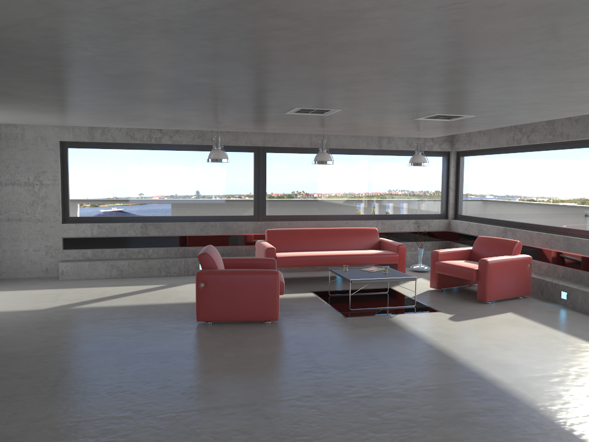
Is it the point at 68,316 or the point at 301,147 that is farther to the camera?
the point at 301,147

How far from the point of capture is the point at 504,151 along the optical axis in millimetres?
9620

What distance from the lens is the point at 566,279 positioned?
7932 mm

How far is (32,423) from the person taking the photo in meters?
3.77

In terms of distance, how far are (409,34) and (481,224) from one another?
791 centimetres

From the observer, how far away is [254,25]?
2.75 meters

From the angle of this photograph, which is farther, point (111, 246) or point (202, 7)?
point (111, 246)

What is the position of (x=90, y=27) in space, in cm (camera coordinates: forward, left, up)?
(282, 113, 107)

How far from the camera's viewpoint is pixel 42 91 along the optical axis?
495 centimetres

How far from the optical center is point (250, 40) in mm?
3062

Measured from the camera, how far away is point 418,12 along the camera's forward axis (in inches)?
99.5

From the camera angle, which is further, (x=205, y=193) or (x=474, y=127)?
(x=205, y=193)

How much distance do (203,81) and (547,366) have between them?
425 centimetres

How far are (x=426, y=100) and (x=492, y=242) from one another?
157 inches

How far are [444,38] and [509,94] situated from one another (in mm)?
2207

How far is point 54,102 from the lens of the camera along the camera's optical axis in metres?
5.70

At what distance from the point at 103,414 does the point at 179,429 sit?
67 cm

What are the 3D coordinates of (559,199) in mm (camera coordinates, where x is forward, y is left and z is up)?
(8363, -4343, 354)

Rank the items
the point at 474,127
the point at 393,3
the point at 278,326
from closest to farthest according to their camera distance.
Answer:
the point at 393,3 → the point at 278,326 → the point at 474,127

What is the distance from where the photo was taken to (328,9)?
2.49 meters

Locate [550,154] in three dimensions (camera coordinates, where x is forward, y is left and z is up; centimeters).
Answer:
(855, -429, 111)

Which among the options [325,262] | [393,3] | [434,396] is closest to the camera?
[393,3]

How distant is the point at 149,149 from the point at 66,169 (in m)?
1.52
